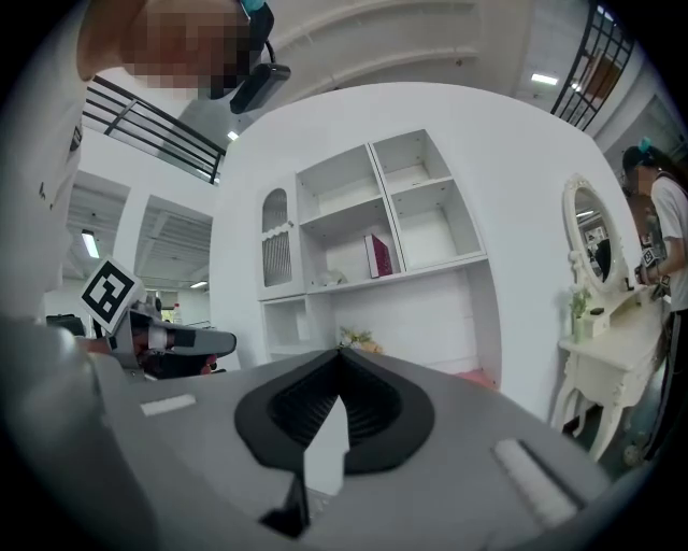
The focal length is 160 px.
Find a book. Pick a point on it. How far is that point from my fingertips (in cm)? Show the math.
Where the fingertips would meet: pixel (332, 348), depth ~ 10.7 cm
Book: pixel (378, 253), depth ~ 62.2 cm
Ahead = object depth - fingertip depth = 62.2 - 10.7 = 51.5 cm
Right of the fingertips ~ 14.9 cm
Down from the fingertips ~ -12.4 cm
Straight-line distance = sqrt(ahead**2 + right**2 + down**2) = sqrt(51.5**2 + 14.9**2 + (-12.4)**2) = 55.0 cm
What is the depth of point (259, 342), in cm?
107.3
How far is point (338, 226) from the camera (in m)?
0.810
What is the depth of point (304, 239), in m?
0.754
